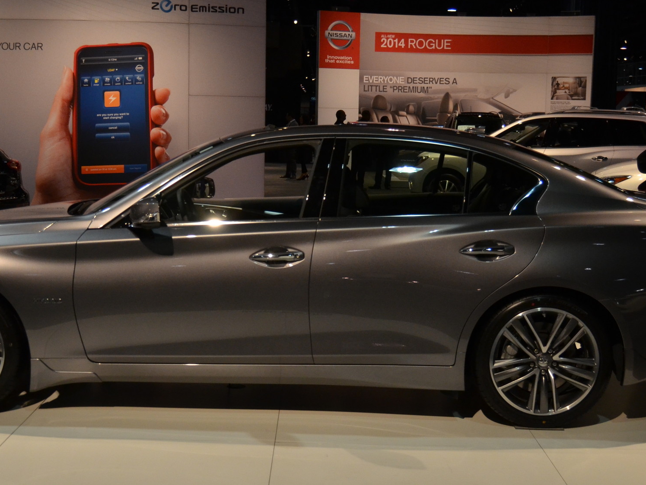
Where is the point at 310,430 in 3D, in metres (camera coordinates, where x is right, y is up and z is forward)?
(-0.06, -0.89, 3.95)

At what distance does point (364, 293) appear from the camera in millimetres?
3807

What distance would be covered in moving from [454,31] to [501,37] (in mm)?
1139

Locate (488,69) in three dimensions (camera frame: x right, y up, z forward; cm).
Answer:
(403, 423, 2073)

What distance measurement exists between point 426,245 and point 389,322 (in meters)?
0.39

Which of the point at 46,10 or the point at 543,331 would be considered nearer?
the point at 543,331

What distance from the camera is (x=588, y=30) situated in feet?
66.0

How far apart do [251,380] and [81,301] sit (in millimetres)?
879

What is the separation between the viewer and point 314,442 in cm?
380

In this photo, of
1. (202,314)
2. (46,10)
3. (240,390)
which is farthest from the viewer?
(46,10)

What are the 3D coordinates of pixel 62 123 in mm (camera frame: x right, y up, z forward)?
(-3343, 1527, 10613)

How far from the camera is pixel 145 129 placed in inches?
414

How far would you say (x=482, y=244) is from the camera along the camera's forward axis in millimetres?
3853

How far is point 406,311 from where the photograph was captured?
383 centimetres

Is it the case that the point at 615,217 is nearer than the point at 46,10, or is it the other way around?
the point at 615,217

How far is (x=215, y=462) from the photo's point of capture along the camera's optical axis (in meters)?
3.54

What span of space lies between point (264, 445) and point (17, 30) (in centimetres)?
858

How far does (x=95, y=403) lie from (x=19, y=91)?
24.7 ft

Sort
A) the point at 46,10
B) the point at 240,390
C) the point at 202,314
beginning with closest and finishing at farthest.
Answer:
1. the point at 202,314
2. the point at 240,390
3. the point at 46,10

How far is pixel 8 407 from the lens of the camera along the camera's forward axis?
4.10m

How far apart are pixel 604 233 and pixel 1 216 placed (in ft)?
9.74

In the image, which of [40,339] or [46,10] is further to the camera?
[46,10]

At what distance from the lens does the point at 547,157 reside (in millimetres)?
4152
